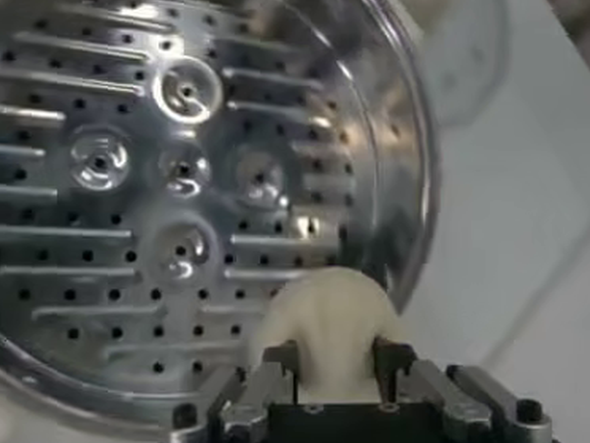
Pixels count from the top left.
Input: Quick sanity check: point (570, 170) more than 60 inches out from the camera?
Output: No.
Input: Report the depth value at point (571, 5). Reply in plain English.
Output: About 53.1 inches from the camera.
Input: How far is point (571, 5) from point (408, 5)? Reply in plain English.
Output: Approximately 41.5 inches.
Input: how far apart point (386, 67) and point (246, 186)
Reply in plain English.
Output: Estimated: 4.8 inches.
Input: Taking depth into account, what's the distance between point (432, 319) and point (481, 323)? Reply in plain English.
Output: Roughly 2.6 inches.
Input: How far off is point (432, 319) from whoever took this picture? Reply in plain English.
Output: Its depth is about 22.2 inches.
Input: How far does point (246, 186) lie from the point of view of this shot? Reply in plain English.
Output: Approximately 13.9 inches.
